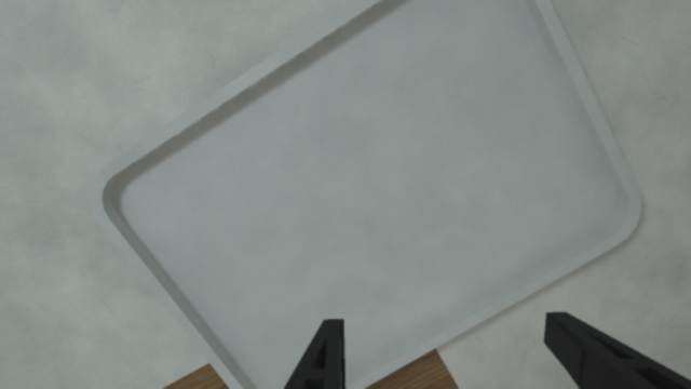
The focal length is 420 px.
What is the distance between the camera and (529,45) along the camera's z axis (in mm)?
237

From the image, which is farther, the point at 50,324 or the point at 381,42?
the point at 50,324

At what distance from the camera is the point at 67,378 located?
277 mm

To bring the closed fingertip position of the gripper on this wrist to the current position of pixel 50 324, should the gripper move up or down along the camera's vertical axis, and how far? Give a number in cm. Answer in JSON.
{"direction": "down", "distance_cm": 5.0}

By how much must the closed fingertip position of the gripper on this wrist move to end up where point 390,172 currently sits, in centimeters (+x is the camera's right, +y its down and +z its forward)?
(0.3, -4.5, 15.0)

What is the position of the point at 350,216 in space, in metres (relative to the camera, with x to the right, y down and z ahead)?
(0.003, 0.013, 0.256)

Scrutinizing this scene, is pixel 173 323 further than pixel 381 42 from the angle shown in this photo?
Yes

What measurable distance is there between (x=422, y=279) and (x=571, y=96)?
0.138 metres

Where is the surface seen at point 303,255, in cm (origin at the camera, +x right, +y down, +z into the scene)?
(-2.5, 3.7, 26.0)

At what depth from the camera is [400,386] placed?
286mm

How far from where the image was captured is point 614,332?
283 millimetres

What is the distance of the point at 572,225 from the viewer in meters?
0.262

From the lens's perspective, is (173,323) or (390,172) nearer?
(390,172)

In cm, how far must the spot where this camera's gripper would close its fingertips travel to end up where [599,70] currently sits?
21.7

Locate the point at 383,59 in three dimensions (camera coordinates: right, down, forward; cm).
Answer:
(2.1, -7.5, 23.6)

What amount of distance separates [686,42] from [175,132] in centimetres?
29.3

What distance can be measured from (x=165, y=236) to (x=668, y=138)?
308mm

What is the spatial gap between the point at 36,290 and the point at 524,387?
32.3 cm

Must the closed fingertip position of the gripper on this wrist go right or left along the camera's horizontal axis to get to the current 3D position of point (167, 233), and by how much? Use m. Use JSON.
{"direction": "left", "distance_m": 0.130}

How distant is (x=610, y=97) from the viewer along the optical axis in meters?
0.249

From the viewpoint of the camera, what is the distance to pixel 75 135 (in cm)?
24.3

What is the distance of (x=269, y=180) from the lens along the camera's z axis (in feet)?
0.818

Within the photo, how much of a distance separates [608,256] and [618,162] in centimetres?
6.5

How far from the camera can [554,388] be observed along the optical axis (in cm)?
29.1

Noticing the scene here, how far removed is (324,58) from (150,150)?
108mm
